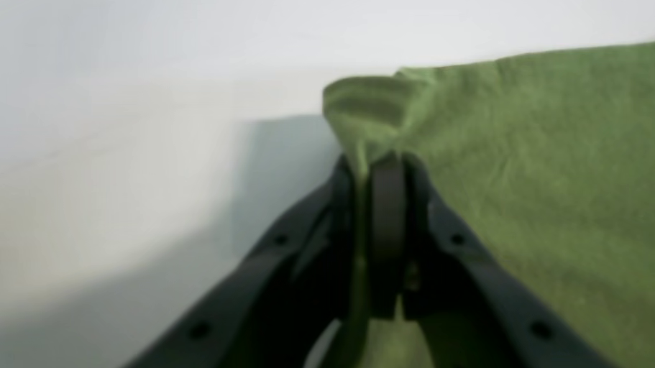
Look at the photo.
Tell me how far it is between point (282, 147) and the T-shirt @ (627, 191). In mm, please. Return JSON.
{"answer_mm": 128}

what is distance of the T-shirt @ (627, 191) to the camera
In mm, please. Return JSON.
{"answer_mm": 135}

how far is it point (258, 218) to point (592, 40)
In mm, please. Return JSON.
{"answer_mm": 149}

How far back from the lens is point (241, 118)? In mm, please. Return JSON.
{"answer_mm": 137}

I want to know how far point (592, 40) is from the camera. In mm, please. Return JSON.
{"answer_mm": 149}

